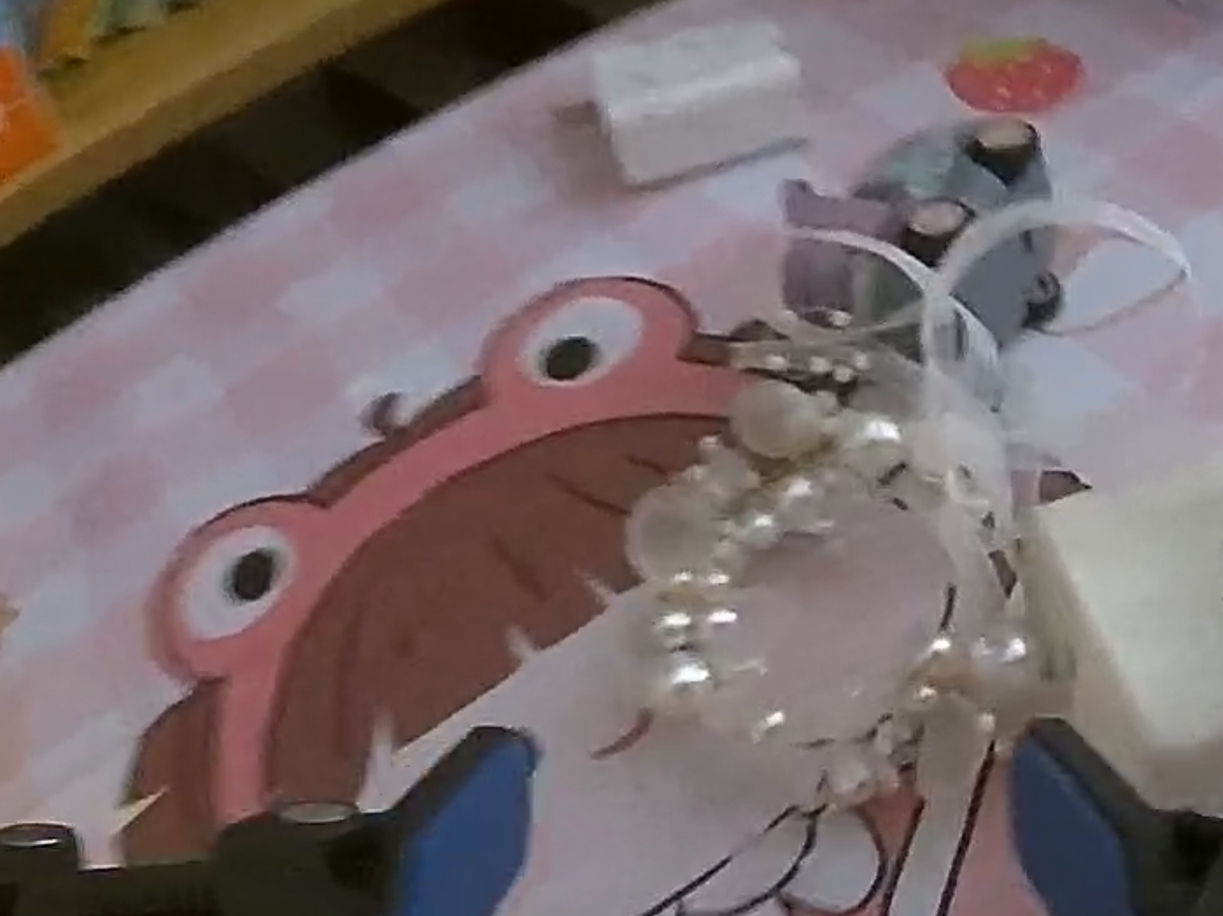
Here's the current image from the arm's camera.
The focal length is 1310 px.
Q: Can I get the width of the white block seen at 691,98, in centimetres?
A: 5.2 cm
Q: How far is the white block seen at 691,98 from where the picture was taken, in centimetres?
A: 32.7 cm
